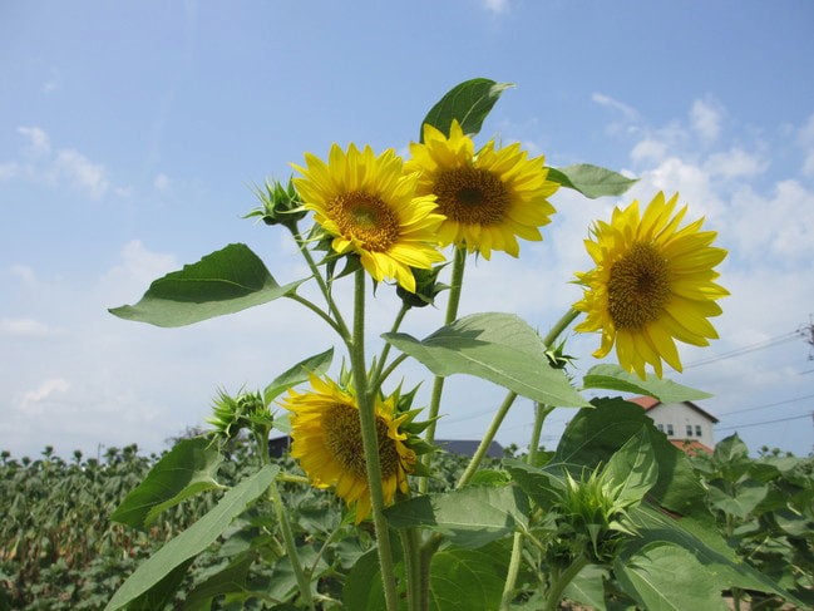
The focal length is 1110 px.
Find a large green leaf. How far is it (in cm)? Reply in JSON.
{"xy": [493, 355], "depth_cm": 63.7}
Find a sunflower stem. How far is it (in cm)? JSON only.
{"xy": [439, 382], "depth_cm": 76.2}
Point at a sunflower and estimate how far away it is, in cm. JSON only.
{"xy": [650, 285], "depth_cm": 81.5}
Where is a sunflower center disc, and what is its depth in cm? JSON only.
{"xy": [639, 286], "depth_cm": 81.2}
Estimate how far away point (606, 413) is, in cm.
77.5
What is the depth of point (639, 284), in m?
0.812
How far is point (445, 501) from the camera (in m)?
0.713
